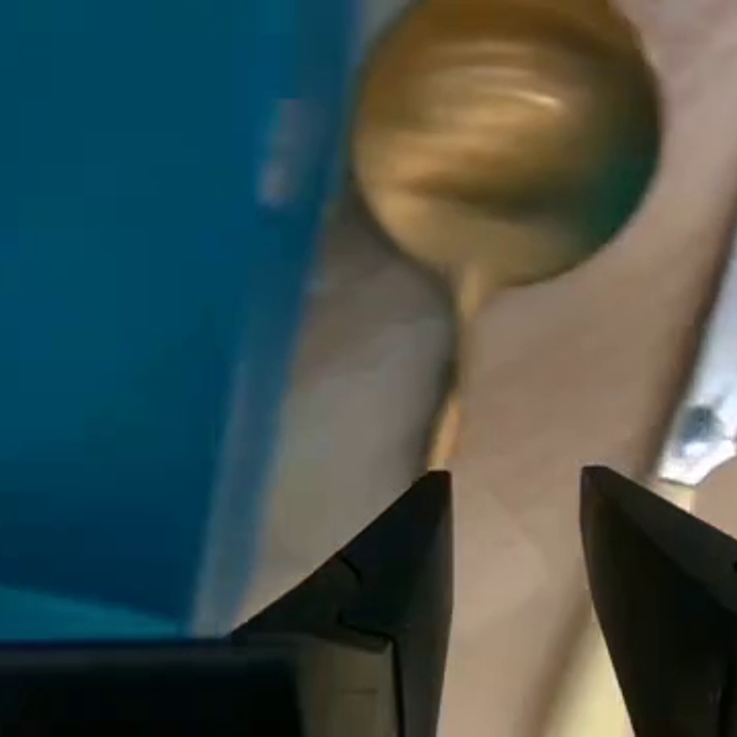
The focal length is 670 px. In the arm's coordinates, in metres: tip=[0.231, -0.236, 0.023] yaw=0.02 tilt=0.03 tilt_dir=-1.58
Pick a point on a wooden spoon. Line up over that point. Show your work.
Wooden spoon: at (496, 164)
Where the gripper would land: (500, 424)
Gap right in the picture ≈ -0.002 m
Gap up in the picture ≈ 0.050 m
Picture right, in the arm's axes = (cos(yaw), sin(yaw)) = (cos(0.02), sin(0.02)) = (1.000, 0.020)
Picture up, in the arm's axes = (-sin(yaw), cos(yaw)) = (-0.020, 1.000)
Move = gap right · picture right + gap up · picture up = -0.002 · (1.000, 0.020) + 0.050 · (-0.020, 1.000) = (-0.003, 0.050) m
Target = tip + move = (0.231, -0.236) + (-0.003, 0.050) = (0.228, -0.186) m
Distance to move = √((-0.003)² + 0.050²) = 0.050 m
Lined up already (within 0.02 m)? 0.050 ≥ 0.02, so no
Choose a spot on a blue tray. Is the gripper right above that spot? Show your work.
Blue tray: at (17, 289)
Where the gripper would land: (500, 424)
Gap right in the picture ≈ -0.091 m
Gap up in the picture ≈ 0.029 m
Picture right, in the arm's axes = (cos(yaw), sin(yaw)) = (cos(0.02), sin(0.02)) = (1.000, 0.020)
Picture up, in the arm's axes = (-sin(yaw), cos(yaw)) = (-0.020, 1.000)
Move = gap right · picture right + gap up · picture up = -0.091 · (1.000, 0.020) + 0.029 · (-0.020, 1.000) = (-0.092, 0.027) m
Target = tip + move = (0.231, -0.236) + (-0.092, 0.027) = (0.139, -0.209) m
Distance to move = √((-0.092)² + 0.027²) = 0.096 m
Lined up (within 0.02 m)? 0.096 ≥ 0.02, so no
